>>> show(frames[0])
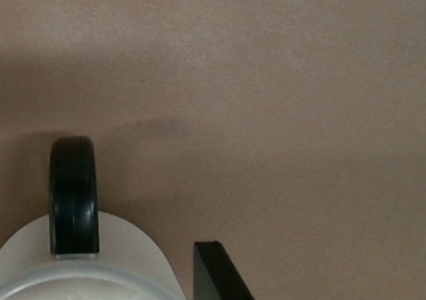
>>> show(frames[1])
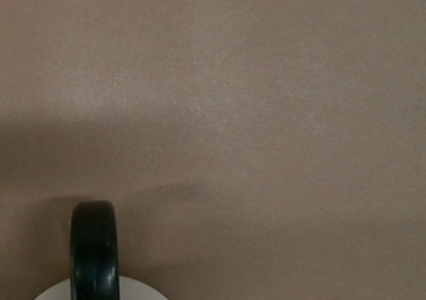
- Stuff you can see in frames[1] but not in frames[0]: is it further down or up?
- up
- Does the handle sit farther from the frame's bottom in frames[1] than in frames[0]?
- no
